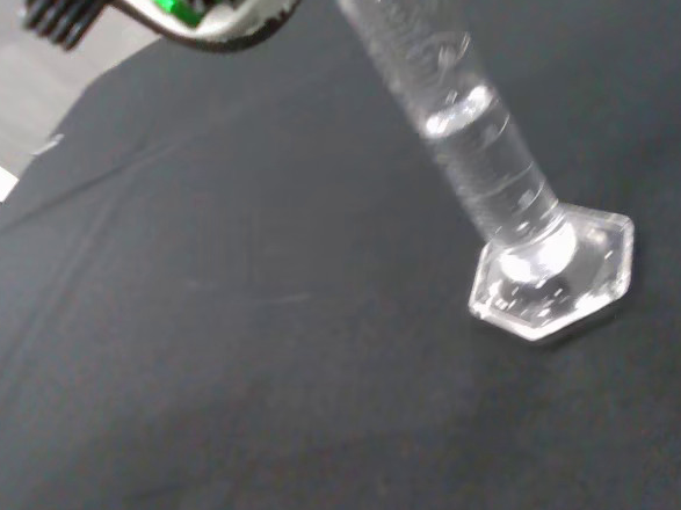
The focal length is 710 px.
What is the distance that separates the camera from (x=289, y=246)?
385 mm

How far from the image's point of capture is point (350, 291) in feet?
1.071

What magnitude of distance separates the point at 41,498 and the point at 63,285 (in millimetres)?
205

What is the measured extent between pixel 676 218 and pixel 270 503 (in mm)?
180

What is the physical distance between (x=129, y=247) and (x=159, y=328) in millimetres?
123

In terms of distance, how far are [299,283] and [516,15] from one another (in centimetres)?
21.3

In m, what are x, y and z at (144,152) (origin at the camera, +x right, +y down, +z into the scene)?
(-0.173, -0.091, 0.632)

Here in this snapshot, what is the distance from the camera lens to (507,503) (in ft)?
0.694

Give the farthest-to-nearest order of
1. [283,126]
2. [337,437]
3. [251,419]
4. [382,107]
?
[283,126] → [382,107] → [251,419] → [337,437]

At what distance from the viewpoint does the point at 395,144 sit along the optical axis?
15.70 inches

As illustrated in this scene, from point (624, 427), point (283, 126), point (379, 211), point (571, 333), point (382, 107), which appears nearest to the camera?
point (624, 427)

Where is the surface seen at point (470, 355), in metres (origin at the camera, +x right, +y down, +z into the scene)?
(0.048, 0.037, 0.260)

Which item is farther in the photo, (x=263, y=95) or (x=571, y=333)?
(x=263, y=95)

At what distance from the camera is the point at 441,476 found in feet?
0.757

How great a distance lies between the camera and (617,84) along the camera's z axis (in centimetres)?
32.5

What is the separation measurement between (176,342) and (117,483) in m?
0.081

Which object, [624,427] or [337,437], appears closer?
[624,427]

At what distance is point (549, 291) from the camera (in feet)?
0.818

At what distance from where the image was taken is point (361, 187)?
386mm

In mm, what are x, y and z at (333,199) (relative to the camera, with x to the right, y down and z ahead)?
(-4, -31, 392)

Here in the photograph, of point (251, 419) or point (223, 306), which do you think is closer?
point (251, 419)

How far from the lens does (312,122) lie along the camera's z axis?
18.88 inches

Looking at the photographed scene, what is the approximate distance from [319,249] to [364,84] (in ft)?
0.524
